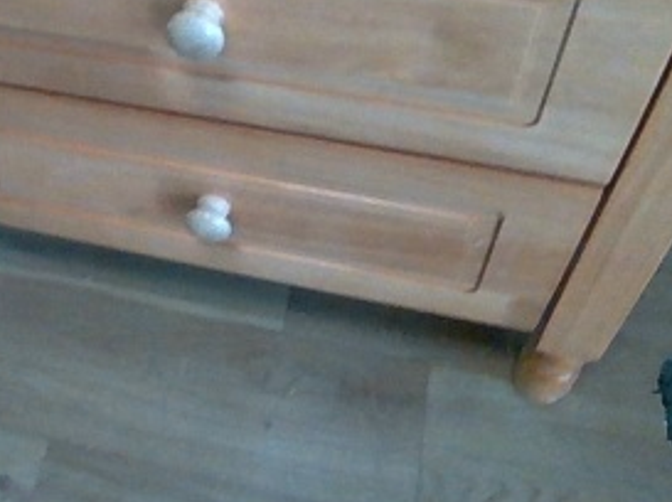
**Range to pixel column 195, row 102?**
46.1 cm

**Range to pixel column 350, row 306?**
71.9 cm

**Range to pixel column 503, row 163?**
46.3 cm

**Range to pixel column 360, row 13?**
39.4 cm

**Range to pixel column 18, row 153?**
53.5 cm

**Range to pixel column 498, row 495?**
65.4 cm

